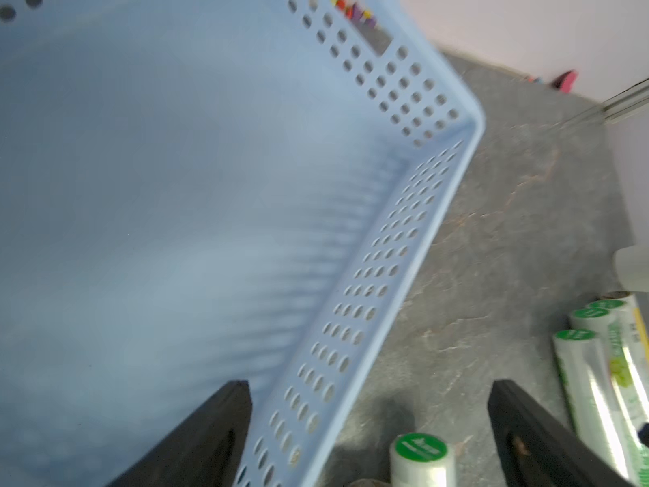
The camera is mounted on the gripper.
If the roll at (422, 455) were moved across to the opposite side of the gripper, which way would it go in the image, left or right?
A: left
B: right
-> A
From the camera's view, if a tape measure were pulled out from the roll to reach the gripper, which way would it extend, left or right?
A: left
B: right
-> A
